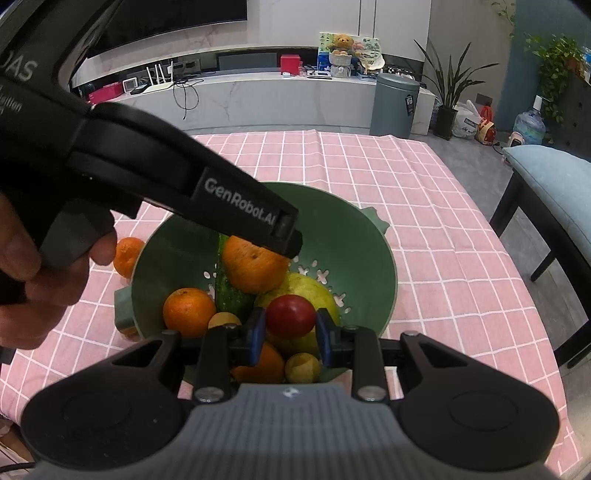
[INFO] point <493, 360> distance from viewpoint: 20.6 centimeters
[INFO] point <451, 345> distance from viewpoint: 22.4 centimeters
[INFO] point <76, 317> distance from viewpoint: 23.6 centimeters
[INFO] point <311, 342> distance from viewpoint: 18.7 centimeters
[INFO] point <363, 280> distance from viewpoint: 22.7 centimeters
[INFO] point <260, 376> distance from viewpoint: 16.7 centimeters
